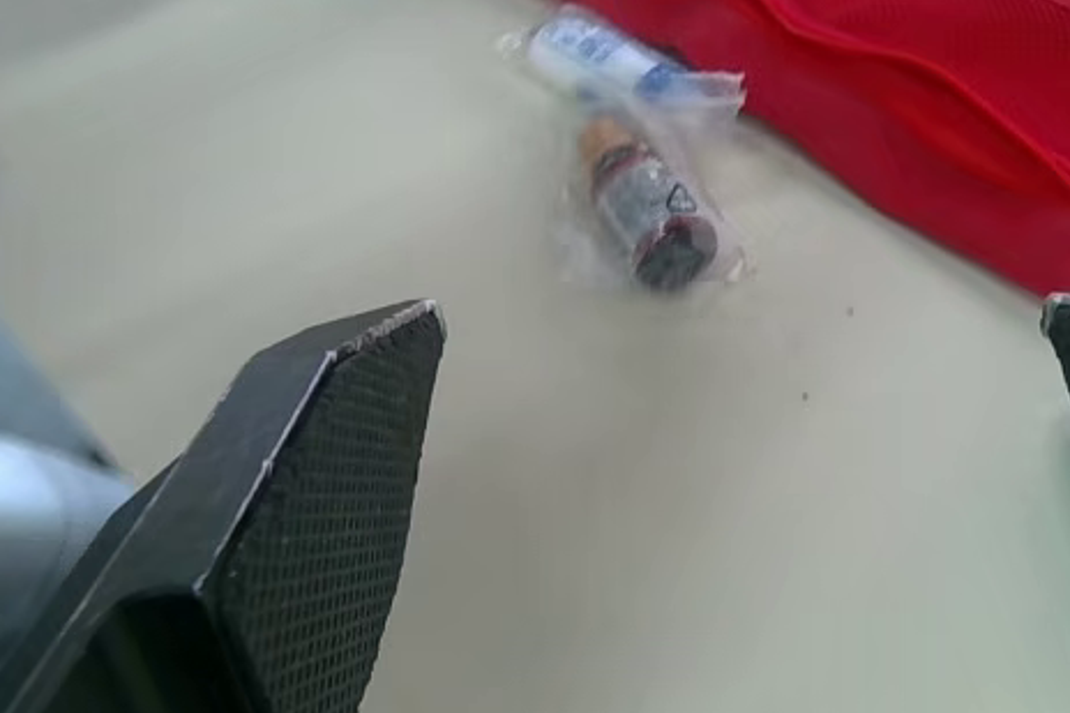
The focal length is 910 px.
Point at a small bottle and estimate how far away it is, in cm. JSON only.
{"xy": [646, 206], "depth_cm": 27.4}
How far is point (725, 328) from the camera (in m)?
0.27
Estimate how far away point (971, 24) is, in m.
0.36
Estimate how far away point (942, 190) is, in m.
0.30
